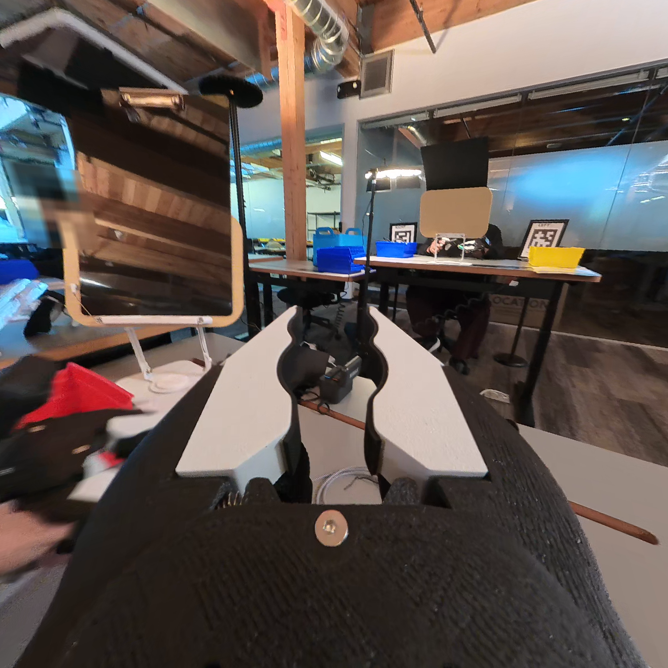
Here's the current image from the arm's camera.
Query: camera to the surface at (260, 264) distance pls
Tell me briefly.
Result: 2368 millimetres.
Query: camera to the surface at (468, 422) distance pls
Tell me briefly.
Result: 74 millimetres, roughly.
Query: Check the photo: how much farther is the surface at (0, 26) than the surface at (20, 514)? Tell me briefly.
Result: The surface at (0, 26) is farther by 333 millimetres.
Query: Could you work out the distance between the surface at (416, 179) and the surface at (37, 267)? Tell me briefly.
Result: Close to 2113 millimetres.
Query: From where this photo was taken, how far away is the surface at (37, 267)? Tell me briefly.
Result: About 1479 millimetres from the camera.
